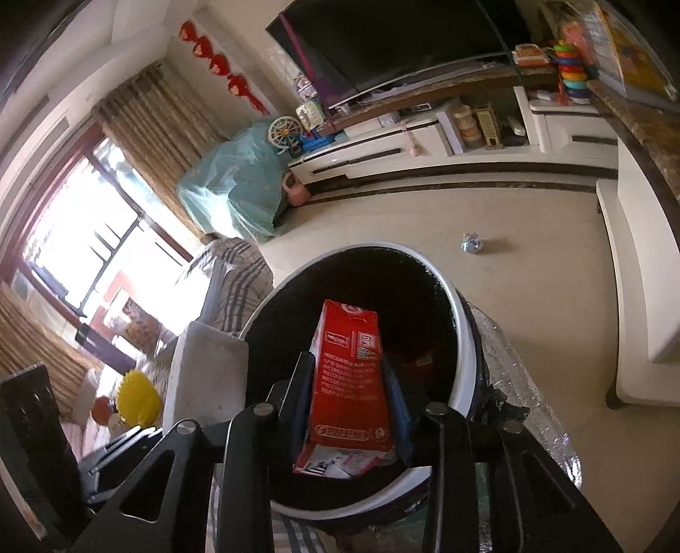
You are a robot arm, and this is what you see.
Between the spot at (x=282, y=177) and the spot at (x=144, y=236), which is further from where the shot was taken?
the spot at (x=144, y=236)
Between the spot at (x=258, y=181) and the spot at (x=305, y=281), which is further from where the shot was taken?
the spot at (x=258, y=181)
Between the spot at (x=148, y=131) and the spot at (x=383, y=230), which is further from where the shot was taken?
the spot at (x=148, y=131)
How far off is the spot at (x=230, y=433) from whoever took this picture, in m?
~0.06 meters
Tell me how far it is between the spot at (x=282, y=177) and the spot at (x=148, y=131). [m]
~1.63 meters
